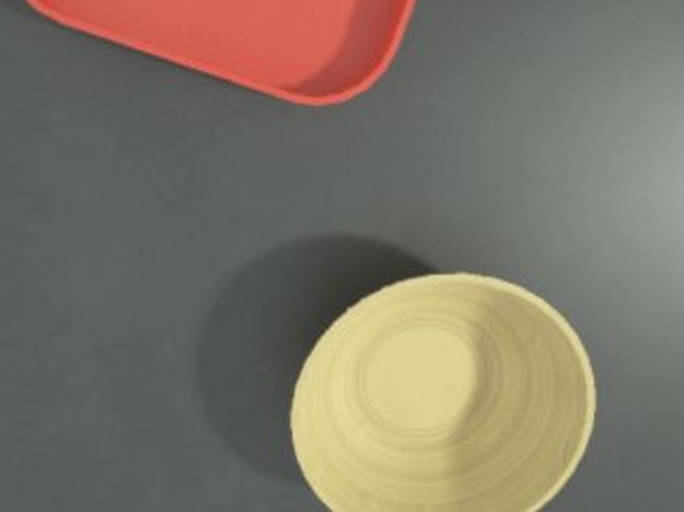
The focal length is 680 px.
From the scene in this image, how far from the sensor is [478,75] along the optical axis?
0.30 meters

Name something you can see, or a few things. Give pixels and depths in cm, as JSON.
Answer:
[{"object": "bowl", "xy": [443, 409], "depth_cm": 33.1}]

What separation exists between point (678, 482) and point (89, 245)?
31.3 centimetres

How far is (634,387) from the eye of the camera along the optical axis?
0.34 metres

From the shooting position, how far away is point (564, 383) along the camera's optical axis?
0.30 m

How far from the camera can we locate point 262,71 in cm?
28.1

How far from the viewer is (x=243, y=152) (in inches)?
11.49

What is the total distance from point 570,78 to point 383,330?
0.13 metres

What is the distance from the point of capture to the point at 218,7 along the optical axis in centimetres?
27.3

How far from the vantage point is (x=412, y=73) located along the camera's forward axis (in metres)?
0.29

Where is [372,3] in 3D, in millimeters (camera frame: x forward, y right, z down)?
(280, 11, -102)

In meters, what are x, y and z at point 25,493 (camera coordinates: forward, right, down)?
(0.321, -0.159, 0.119)

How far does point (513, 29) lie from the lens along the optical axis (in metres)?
0.29
